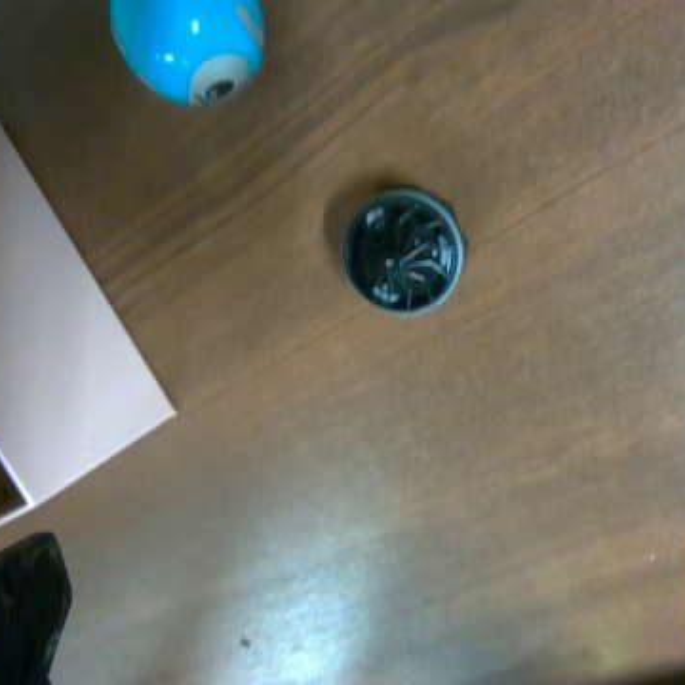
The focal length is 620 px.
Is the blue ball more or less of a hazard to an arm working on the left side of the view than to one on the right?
more
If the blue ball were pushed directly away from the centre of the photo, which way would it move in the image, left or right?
left
